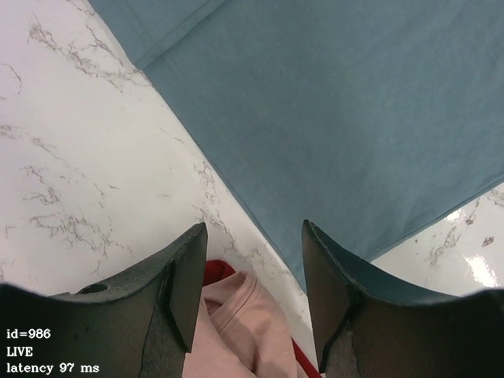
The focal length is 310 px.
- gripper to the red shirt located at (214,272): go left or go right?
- Left.
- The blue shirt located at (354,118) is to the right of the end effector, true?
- Yes.
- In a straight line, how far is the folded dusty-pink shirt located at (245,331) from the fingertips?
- 10.6 cm.
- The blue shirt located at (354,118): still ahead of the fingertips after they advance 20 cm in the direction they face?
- No.
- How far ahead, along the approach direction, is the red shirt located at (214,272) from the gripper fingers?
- 3.6 cm.
